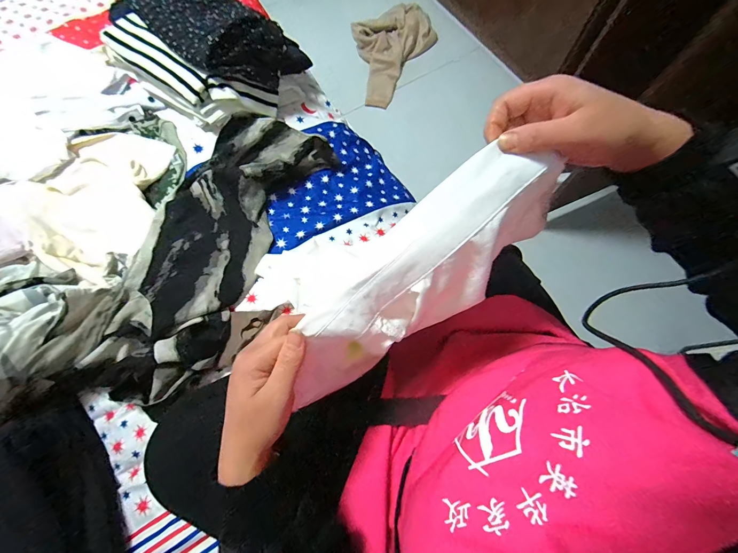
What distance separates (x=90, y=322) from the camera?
0.436 m

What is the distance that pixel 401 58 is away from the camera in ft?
4.886

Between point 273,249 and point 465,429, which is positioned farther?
point 273,249

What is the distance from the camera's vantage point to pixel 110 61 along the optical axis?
0.683 metres

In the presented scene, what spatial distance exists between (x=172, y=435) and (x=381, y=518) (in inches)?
10.70

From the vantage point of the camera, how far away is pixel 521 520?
7.65 inches

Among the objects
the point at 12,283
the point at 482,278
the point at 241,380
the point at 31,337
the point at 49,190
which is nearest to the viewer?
the point at 241,380

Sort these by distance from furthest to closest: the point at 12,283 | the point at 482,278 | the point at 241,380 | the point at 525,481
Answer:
the point at 12,283 > the point at 482,278 > the point at 241,380 > the point at 525,481

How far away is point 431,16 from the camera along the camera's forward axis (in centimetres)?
161.5

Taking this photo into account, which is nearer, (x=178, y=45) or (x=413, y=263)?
(x=413, y=263)

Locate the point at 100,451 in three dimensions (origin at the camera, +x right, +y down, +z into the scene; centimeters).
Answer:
(-41.6, 27.2, 50.3)

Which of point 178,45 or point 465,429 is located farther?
point 178,45

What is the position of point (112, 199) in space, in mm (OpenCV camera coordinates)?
(-444, -133, 564)

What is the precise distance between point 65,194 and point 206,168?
0.242 meters

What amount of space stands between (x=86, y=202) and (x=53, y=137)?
0.605ft

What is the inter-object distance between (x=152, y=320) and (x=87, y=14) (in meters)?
0.815

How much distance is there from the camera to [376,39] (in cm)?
147.5

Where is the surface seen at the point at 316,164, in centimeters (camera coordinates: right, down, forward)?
(-10.5, -22.5, 65.4)

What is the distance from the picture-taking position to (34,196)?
1.843 feet

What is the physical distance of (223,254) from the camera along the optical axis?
53.6 centimetres

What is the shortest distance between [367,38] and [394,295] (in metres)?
1.628

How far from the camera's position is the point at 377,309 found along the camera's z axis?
27.5cm

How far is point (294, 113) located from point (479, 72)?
1.316 metres
